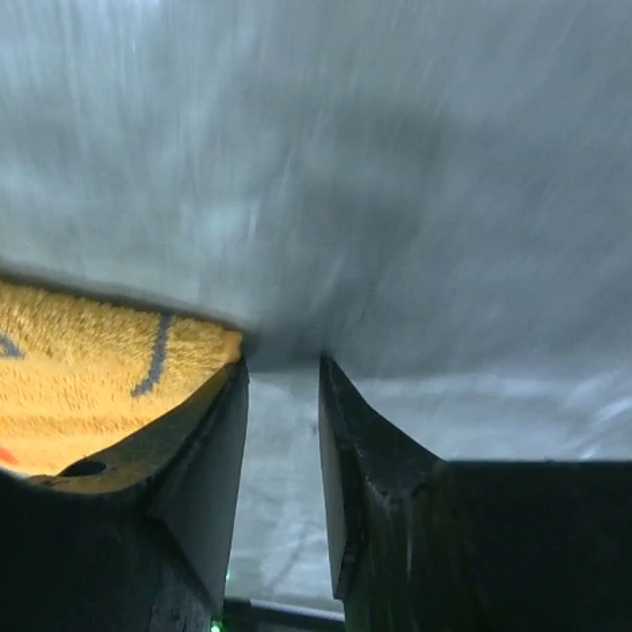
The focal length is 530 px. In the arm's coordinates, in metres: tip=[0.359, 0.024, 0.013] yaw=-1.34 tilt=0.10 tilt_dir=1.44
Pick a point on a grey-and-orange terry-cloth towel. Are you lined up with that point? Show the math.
Grey-and-orange terry-cloth towel: pixel (16, 378)
Where the gripper would land: (281, 366)
Offset right in the picture ≈ -0.074 m
Offset up in the picture ≈ -0.002 m
Picture right, in the arm's axes = (cos(yaw), sin(yaw)) = (cos(-1.34), sin(-1.34)) = (0.229, -0.973)
Picture up, in the arm's axes = (-sin(yaw), cos(yaw)) = (0.973, 0.229)
Move = offset right · picture right + offset up · picture up = -0.074 · (0.229, -0.973) + (-0.002) · (0.973, 0.229) = (-0.019, 0.072) m
New position = tip + move = (0.359, 0.024) + (-0.019, 0.072) = (0.340, 0.096) m
Length of the move = √((-0.019)² + 0.072²) = 0.074 m
Lined up (within 0.02 m)? 0.074 ≥ 0.02, so no
